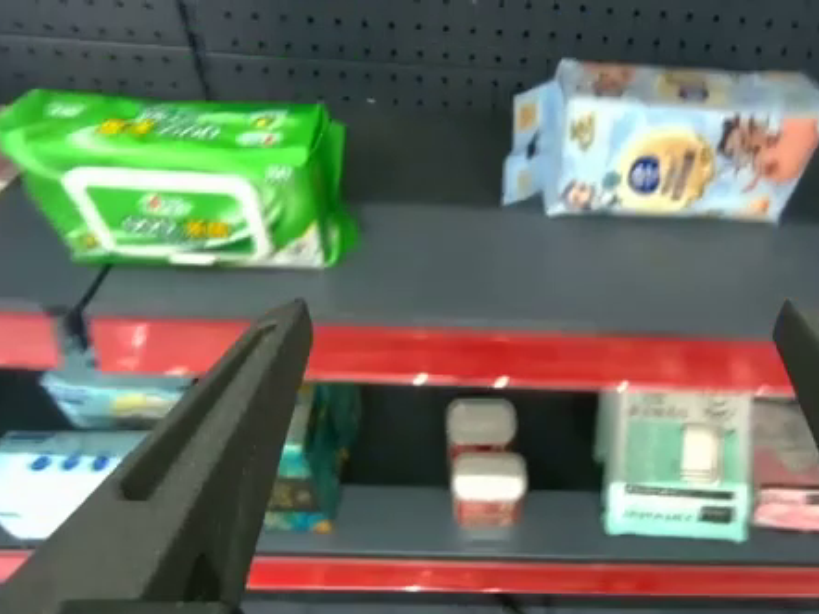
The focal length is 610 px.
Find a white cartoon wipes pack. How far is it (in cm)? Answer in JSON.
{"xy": [643, 140], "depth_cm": 45.8}
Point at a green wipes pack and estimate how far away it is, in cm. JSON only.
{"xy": [171, 182], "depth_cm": 38.1}
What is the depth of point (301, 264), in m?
0.446
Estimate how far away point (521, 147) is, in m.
0.488
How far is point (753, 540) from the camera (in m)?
0.770
